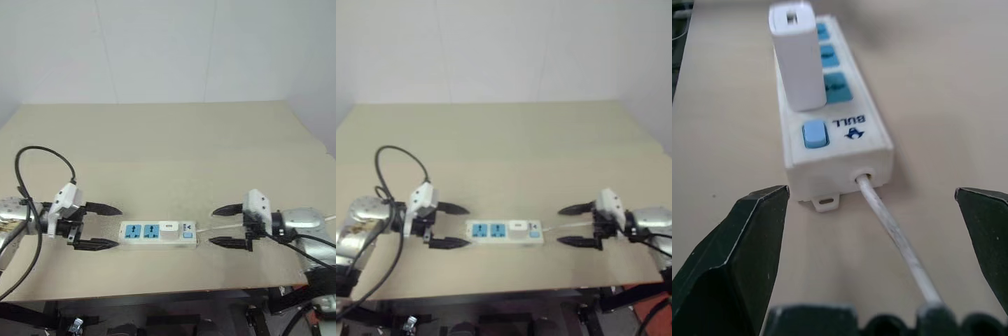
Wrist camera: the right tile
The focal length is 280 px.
1. Give the depth of the power strip seen at (834, 133) relative to the camera. In inches, please.
5.6
2. Give the depth of the blue switch seen at (813, 133) relative to the camera. In inches, please.
5.5
3. Give the depth of the spot at (895, 293) relative to the camera. In inches, please.
4.8
4. Give the depth of the spot at (828, 270) relative to the camera. In inches, please.
5.3
5. Give the depth of the spot at (854, 98) relative to the camera. In inches, please.
6.3
6. Give the depth of the spot at (1002, 212) relative to the camera. In inches, please.
2.9
